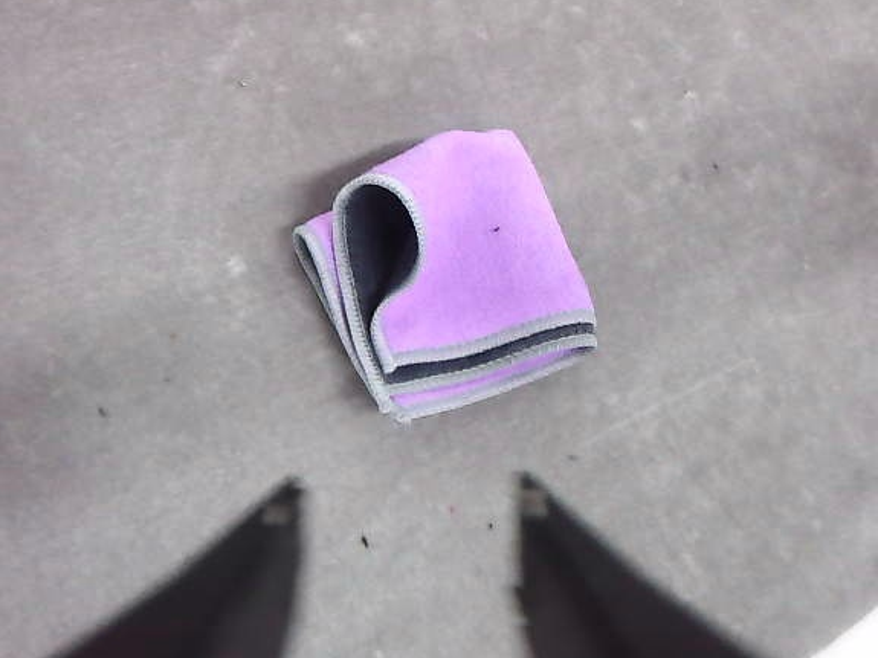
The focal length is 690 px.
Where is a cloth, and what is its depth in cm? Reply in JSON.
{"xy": [439, 263], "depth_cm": 32.3}
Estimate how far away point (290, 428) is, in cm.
31.2
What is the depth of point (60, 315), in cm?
29.7
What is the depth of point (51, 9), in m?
0.33
